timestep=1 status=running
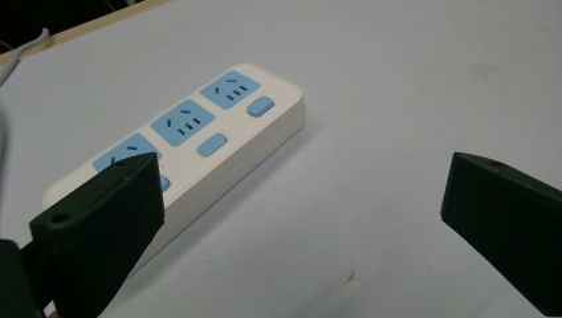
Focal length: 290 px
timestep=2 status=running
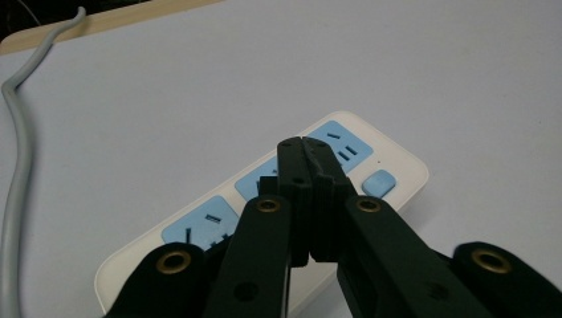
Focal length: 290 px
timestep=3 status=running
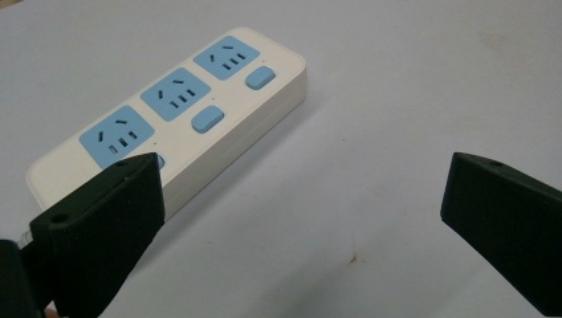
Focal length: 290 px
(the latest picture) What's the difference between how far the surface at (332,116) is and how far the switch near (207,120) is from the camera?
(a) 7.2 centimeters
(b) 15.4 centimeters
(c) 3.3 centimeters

c

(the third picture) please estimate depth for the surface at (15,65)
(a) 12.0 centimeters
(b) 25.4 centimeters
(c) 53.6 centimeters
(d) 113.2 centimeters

b

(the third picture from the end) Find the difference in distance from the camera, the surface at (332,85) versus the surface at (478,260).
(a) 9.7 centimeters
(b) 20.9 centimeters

a

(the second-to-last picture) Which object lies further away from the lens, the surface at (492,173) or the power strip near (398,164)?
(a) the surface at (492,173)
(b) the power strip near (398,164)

a

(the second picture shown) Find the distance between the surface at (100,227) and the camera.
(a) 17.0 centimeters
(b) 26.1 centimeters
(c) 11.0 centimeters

a

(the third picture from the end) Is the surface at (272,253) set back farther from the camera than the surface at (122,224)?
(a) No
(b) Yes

b

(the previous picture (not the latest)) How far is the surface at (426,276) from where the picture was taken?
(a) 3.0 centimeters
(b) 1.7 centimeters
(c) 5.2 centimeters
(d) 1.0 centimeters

c

